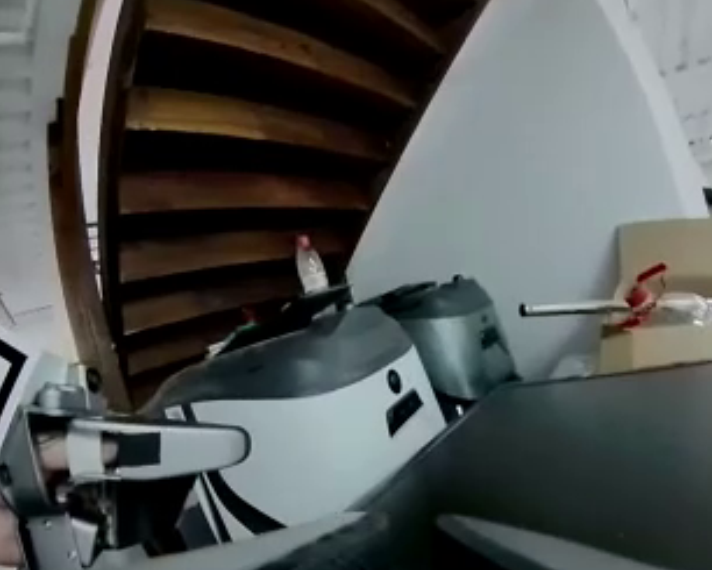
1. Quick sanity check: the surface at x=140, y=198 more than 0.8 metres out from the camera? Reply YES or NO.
YES
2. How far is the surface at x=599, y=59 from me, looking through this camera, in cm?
~114.9 centimetres
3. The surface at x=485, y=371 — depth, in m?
~1.153 metres
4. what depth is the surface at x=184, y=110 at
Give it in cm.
~106.5 centimetres
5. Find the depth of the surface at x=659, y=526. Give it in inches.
~6.3 inches
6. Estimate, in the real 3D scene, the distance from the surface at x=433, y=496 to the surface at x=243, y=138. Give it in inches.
~49.6 inches
